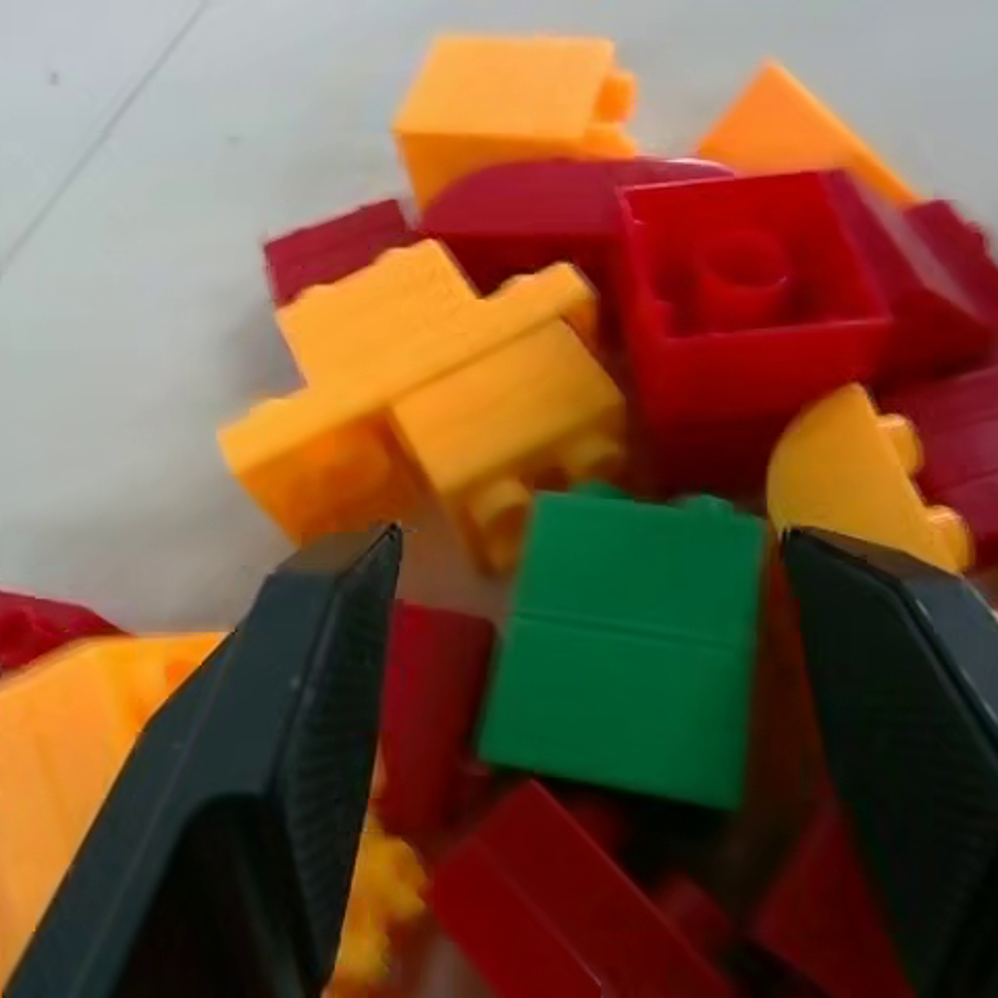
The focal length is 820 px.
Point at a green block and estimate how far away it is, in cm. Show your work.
Pixel: (626, 647)
Opposite edges: (605, 787), (659, 503)
Span in pixels = sqrt((659 - 605)**2 + (787 - 503)**2) = 289 px
True span ~ 3.8 cm
Depth = focal length * true span / span in pixels = 820 * 3.8 / 289 = 10.8 cm
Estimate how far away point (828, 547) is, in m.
0.097
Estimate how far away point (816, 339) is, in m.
0.107
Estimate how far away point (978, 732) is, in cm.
6.2
